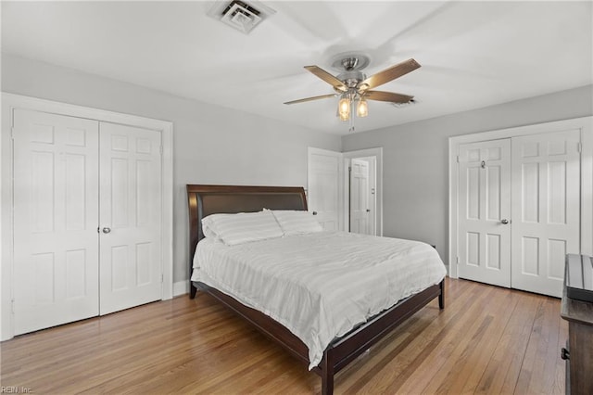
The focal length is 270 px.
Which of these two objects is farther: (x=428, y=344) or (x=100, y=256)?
(x=100, y=256)

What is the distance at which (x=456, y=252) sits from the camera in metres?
4.16

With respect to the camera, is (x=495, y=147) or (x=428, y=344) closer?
(x=428, y=344)

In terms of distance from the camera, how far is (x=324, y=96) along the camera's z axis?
2.63 metres

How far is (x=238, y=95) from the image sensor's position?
135 inches

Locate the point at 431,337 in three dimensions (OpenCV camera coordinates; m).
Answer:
(1.21, 1.26, 2.40)

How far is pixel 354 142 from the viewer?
552 centimetres

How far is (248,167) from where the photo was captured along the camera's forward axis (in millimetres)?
4176

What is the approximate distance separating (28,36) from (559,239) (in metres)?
5.79

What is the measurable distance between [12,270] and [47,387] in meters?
1.25

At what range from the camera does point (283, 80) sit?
116 inches

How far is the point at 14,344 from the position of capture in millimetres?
2305

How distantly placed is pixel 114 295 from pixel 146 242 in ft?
2.09

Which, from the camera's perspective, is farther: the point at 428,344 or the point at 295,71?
the point at 295,71

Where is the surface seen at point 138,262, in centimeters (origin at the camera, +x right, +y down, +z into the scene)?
(-186, 77, 313)

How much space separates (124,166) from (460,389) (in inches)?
144

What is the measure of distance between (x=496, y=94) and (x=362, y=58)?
2159 millimetres

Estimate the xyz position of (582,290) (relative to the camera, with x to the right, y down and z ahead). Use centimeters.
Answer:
(144, 47, 135)

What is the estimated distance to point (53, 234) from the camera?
103 inches

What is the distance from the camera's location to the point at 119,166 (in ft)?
9.77

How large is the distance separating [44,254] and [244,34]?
276cm

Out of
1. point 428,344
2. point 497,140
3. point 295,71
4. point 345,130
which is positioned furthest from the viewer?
point 345,130

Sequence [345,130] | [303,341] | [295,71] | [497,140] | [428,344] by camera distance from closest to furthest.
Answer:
[303,341]
[428,344]
[295,71]
[497,140]
[345,130]
